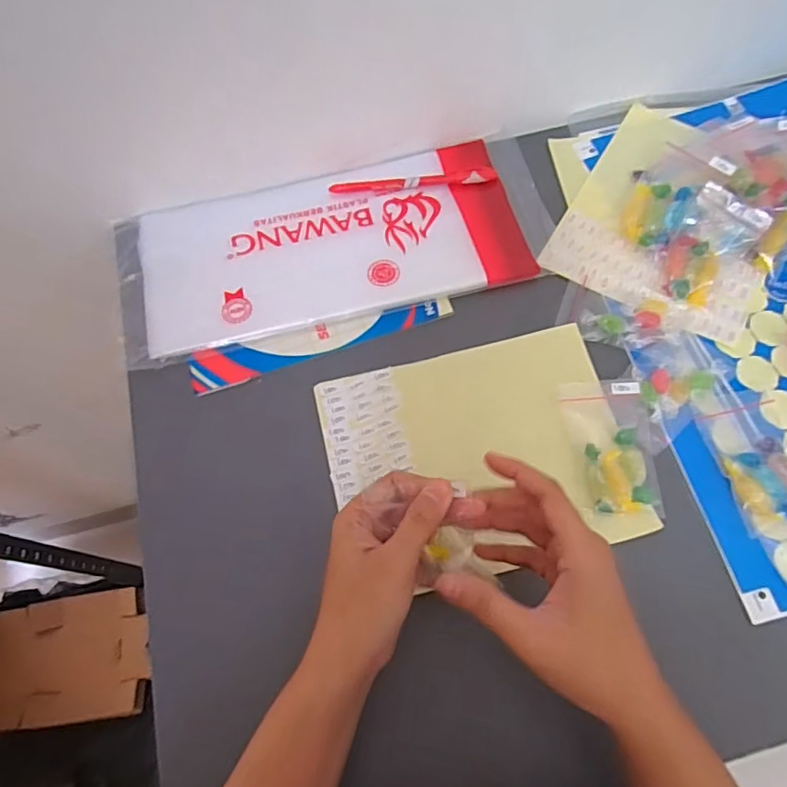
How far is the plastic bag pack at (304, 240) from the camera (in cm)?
46.0
